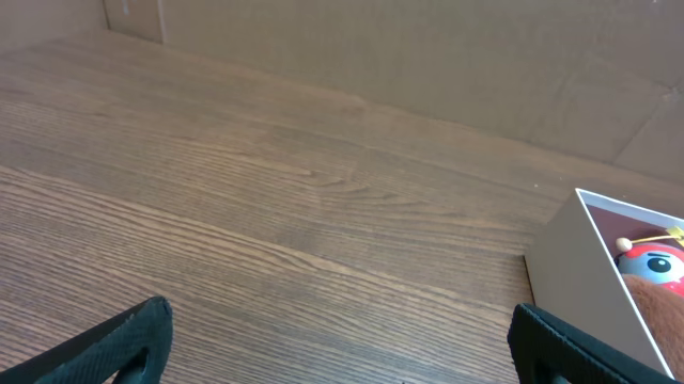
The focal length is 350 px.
Should the hand be moved left or right to match up with the brown plush?
right
What's the approach-axis offset to the brown plush from the fingertips?
roughly 0.103 m
